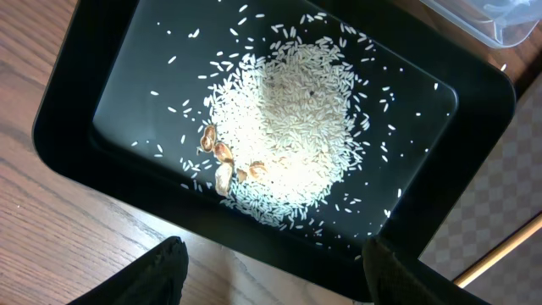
[request] With respect to the gripper, is the black tray at <441, 142> located on the left or on the right?
[reply] right
[request] How far does the TCP still need to travel forward to reach the level of the black tray at <441, 142>? I need it in cm. Just the number.
[reply] 13.1
